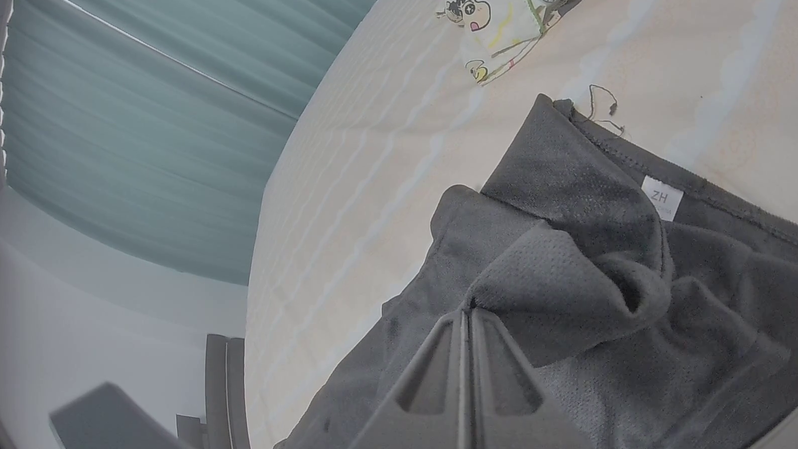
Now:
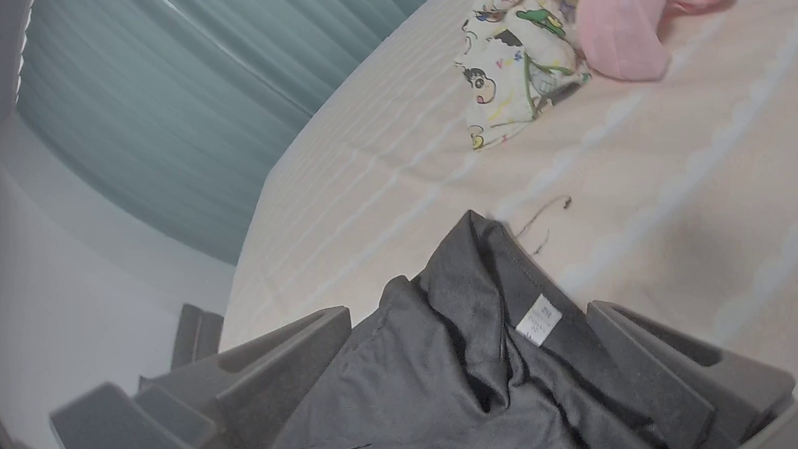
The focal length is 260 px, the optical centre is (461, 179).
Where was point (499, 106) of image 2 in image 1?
[499, 28]
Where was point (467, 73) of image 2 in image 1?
[453, 5]
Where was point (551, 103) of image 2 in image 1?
[558, 14]
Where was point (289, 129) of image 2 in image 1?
[279, 138]
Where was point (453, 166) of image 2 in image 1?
[456, 110]
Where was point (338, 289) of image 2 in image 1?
[346, 283]
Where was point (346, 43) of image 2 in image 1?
[321, 40]
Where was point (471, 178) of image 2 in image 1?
[481, 115]
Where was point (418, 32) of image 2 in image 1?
[392, 5]
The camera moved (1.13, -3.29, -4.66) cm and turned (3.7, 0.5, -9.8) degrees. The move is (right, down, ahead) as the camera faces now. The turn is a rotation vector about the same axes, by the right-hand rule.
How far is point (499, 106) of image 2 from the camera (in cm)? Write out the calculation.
In image 1: (499, 28)
Lens distortion: too large to triangulate
Depth by eye ≈ 24.6 cm
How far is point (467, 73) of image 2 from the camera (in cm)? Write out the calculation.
In image 1: (453, 5)
Lens distortion: too large to triangulate
Depth by eye ≈ 28.2 cm
